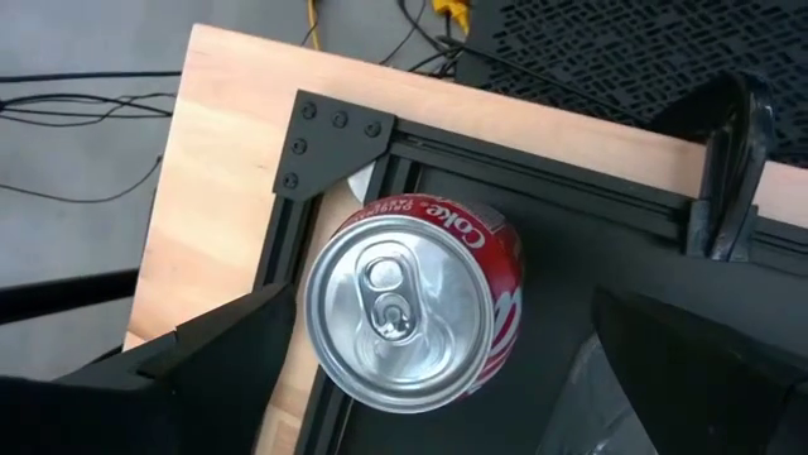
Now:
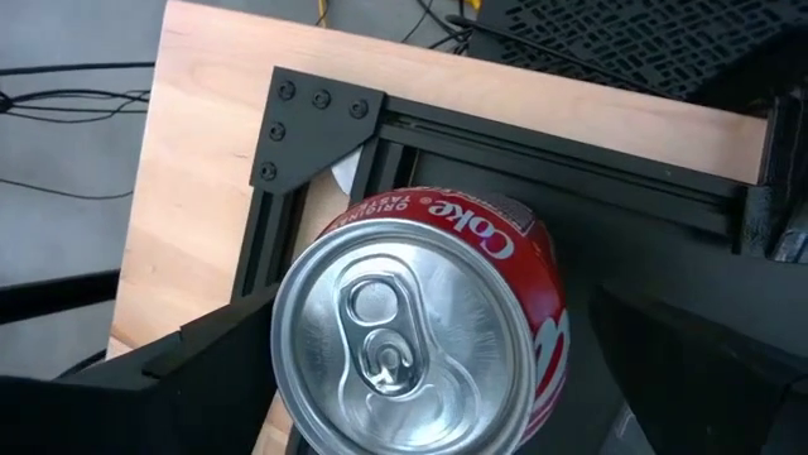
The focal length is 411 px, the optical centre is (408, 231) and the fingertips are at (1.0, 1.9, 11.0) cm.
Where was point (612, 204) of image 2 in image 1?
[584, 212]
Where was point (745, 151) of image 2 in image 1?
[691, 170]
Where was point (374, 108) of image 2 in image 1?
[386, 128]
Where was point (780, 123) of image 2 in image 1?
[715, 150]
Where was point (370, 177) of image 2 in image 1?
[381, 187]
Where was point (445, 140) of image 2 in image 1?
[446, 157]
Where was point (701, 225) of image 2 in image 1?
[655, 231]
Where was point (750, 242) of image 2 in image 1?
[693, 244]
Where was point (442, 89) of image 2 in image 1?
[444, 113]
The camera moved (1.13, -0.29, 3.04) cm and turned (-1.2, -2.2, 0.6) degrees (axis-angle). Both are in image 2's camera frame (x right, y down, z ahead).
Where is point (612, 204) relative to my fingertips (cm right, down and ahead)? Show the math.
Match in image 1: (584, 212)
Lens distortion: small
With the camera's turn undone = (584, 212) rotated by (1.2, 2.2, -0.6) degrees = (603, 201)
Shift in x = 603 − 612 = -9 px, too small to triangulate
Depth ≈ 16.1 cm
Right of the camera = (x − centre x) × depth ÷ focal length = (612 − 408) × 16.1 ÷ 411 = 8.0 cm
Down from the camera = (y − centre y) × depth ÷ focal length = (204 − 231) × 16.1 ÷ 411 = -1.1 cm
From the fingertips = (right, down, depth) − fingertips = (8.0, -1.1, 16.1) − (1.0, 1.9, 11.0) = (7.0, -3.0, 5.1) cm
Between the fingers? no
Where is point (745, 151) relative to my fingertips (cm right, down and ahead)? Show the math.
Match in image 1: (691, 170)
Lens distortion: small
With the camera's turn undone = (691, 170) rotated by (1.2, 2.2, -0.6) degrees = (715, 156)
Shift in x = 715 − 745 = -30 px
Pixels from centre = 715 − 408 = 307 px
Depth = (focal length × move right − pixels from centre × move ahead) ÷ shift = (411 × 1.13 − 307 × 3.04) ÷ (-30) = (464.43 − 933.28) ÷ (-30) = -468.85 ÷ (-30) = 15.6 cm
Right of the camera ≈ 13.0 cm
Down from the camera ≈ -3.1 cm
From the fingertips = (right, down, depth) − fingertips = (13.0, -3.1, 15.6) − (1.0, 1.9, 11.0) = (12.0, -5.0, 4.6) cm
Between the fingers? no
